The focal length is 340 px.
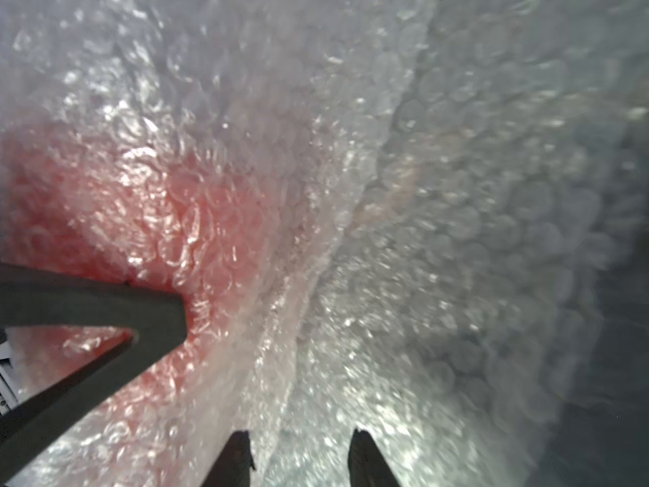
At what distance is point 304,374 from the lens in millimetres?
144

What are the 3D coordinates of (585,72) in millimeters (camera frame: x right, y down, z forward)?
(66, -40, 95)

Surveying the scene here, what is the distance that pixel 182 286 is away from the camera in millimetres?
99

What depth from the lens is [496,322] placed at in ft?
0.349

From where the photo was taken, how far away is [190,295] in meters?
0.103

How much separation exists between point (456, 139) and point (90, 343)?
12.2 cm

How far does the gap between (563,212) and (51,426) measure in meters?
0.142

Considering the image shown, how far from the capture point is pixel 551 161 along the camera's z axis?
0.099 m

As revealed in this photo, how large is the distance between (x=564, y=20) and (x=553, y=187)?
0.040 m

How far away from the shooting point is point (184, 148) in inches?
3.33

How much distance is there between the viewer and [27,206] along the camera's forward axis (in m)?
0.081

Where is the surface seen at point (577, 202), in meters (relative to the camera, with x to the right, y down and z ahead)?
(0.065, -0.010, 0.096)

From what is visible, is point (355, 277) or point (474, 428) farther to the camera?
point (355, 277)

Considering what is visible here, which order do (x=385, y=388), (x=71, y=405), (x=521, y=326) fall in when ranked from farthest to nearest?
1. (x=385, y=388)
2. (x=521, y=326)
3. (x=71, y=405)

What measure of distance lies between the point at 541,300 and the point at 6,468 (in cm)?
14.1

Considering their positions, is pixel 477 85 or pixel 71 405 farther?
pixel 477 85

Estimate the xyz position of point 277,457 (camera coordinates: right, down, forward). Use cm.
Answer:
(-2.2, 9.3, 15.4)

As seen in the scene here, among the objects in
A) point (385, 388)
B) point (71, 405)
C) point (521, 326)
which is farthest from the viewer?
point (385, 388)

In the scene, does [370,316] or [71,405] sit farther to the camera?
[370,316]

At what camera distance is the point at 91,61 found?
75 mm

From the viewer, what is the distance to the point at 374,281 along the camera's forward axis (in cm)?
12.7

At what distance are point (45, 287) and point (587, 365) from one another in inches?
5.21
